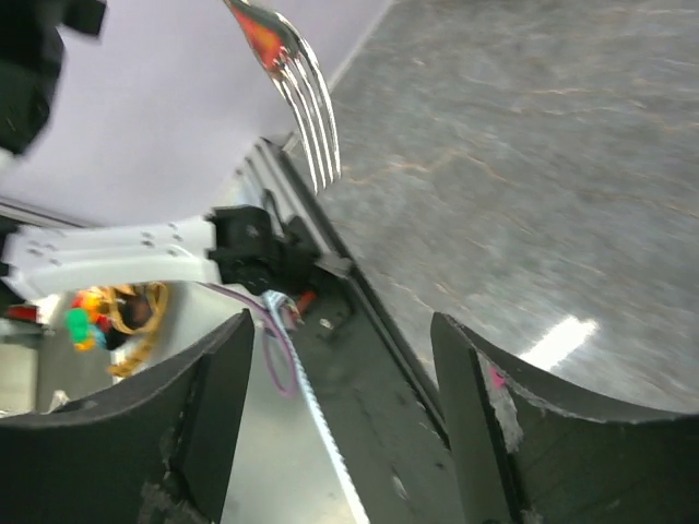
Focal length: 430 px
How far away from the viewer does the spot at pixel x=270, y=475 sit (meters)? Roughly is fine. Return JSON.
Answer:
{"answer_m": 0.53}
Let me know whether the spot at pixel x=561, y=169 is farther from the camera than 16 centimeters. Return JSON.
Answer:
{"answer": true}
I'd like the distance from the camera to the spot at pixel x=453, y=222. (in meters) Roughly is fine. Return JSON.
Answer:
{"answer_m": 0.45}
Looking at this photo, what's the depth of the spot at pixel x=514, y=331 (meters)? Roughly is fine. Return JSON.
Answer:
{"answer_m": 0.37}
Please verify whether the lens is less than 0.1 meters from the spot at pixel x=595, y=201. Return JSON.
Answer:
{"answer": false}
